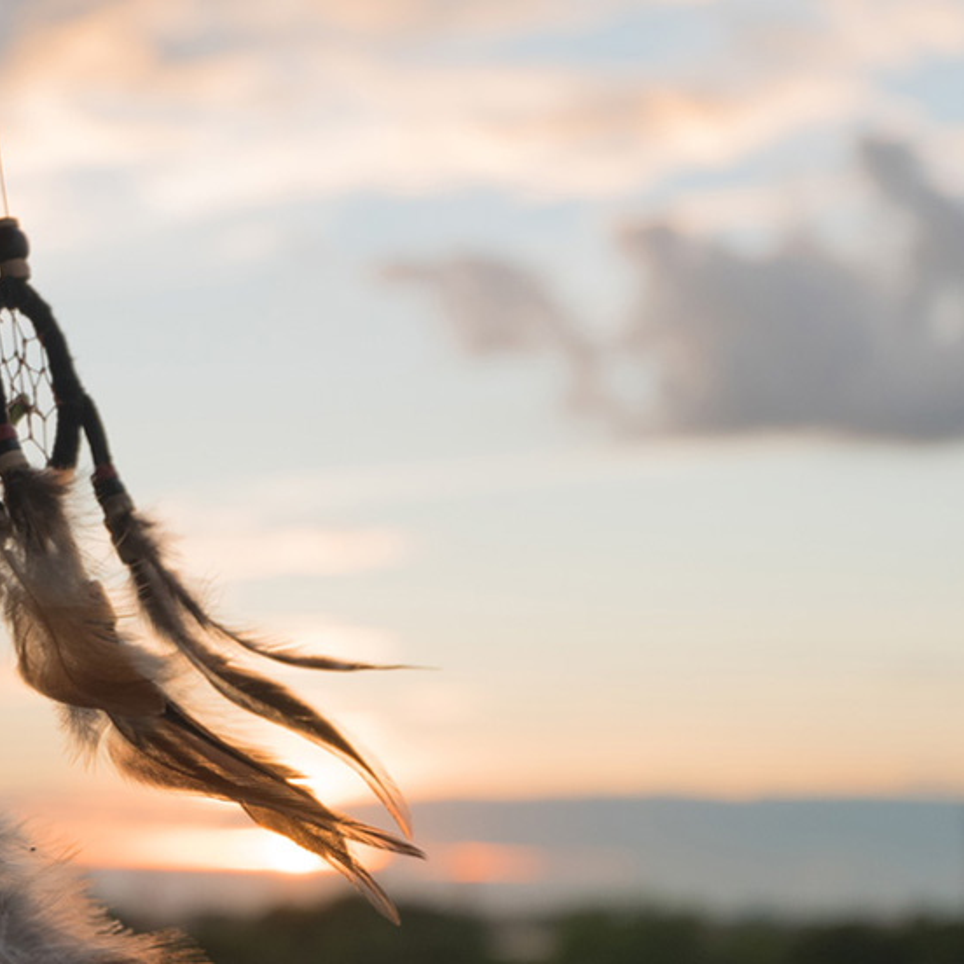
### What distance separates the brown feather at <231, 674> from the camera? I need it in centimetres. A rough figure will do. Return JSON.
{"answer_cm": 52}

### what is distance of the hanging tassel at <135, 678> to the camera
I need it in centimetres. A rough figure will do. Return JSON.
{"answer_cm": 47}

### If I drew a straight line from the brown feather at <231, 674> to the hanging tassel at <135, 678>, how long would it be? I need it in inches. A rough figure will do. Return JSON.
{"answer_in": 2}

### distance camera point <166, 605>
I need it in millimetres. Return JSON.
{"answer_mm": 524}

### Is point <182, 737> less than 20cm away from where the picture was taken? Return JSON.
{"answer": false}

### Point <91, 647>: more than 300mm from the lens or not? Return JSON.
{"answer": true}

